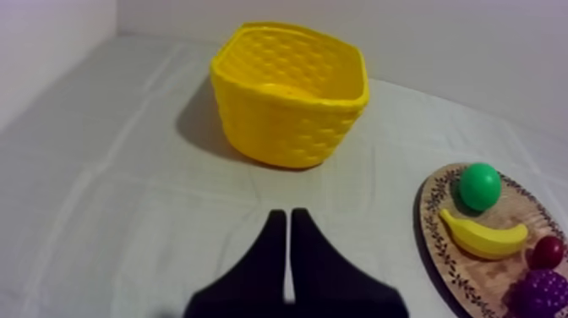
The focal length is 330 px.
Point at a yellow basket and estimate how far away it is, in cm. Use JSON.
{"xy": [288, 74], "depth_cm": 55.1}
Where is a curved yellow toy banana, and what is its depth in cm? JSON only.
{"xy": [489, 243], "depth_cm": 33.3}
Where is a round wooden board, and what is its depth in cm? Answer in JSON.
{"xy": [477, 278], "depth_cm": 32.4}
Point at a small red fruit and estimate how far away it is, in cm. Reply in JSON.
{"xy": [547, 256], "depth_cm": 32.6}
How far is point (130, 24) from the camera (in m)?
0.646
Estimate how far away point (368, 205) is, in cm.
39.9
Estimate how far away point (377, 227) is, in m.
0.372
